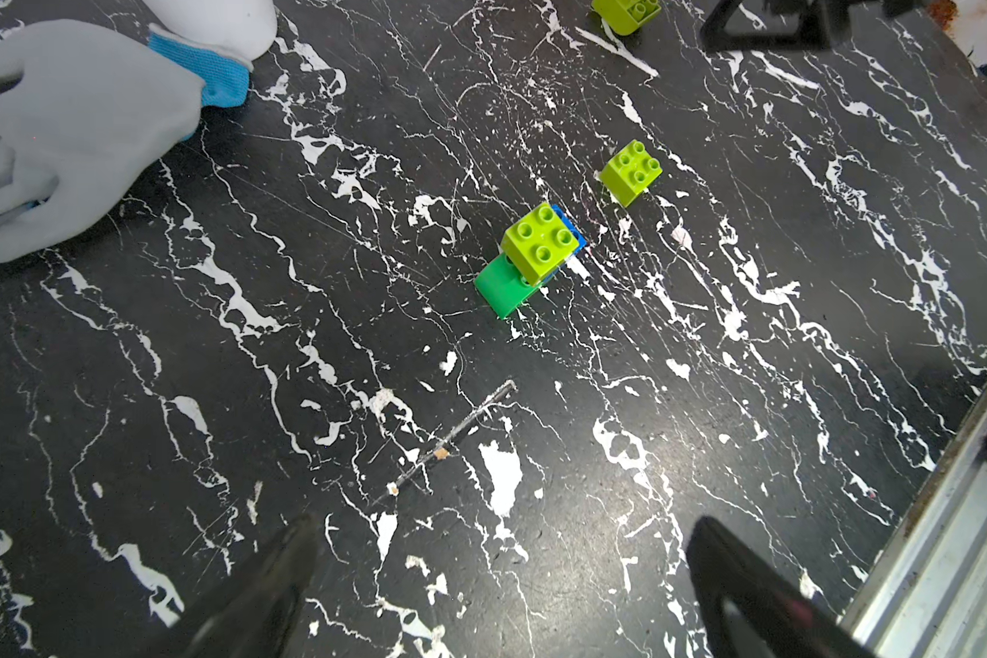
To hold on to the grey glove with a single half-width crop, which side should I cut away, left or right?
right
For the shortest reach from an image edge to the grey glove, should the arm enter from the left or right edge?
left
